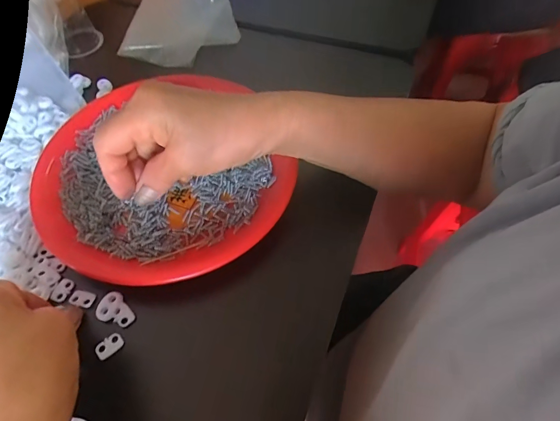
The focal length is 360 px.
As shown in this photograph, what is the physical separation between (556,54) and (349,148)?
0.841 m

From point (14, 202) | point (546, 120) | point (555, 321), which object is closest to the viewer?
point (555, 321)

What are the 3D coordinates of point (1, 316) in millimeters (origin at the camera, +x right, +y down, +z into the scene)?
(-146, 55, 188)

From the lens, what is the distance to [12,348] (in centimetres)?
18.3

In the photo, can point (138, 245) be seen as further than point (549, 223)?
Yes

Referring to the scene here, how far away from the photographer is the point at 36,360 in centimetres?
18.6

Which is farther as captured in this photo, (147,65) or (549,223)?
(147,65)

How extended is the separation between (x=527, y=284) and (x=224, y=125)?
0.201 m

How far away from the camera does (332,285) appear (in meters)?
0.350

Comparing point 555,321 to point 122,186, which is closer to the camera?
point 555,321

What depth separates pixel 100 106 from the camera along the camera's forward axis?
1.213 ft

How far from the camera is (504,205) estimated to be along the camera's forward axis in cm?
25.4

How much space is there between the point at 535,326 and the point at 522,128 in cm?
15.5

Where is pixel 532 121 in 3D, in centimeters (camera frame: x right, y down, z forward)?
(18.0, -6.3, 25.5)

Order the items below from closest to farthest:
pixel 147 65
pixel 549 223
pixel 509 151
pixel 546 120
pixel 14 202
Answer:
pixel 549 223 → pixel 546 120 → pixel 509 151 → pixel 14 202 → pixel 147 65

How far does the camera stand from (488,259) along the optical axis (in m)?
0.227

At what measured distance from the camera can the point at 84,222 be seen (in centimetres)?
30.5

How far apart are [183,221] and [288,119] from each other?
0.426ft

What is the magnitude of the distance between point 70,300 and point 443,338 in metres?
0.268

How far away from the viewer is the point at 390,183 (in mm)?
318

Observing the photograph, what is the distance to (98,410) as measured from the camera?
27.1cm

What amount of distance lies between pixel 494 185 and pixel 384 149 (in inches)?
3.67

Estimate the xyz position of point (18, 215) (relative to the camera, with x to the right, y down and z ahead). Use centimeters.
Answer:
(-22.8, 0.5, 31.3)
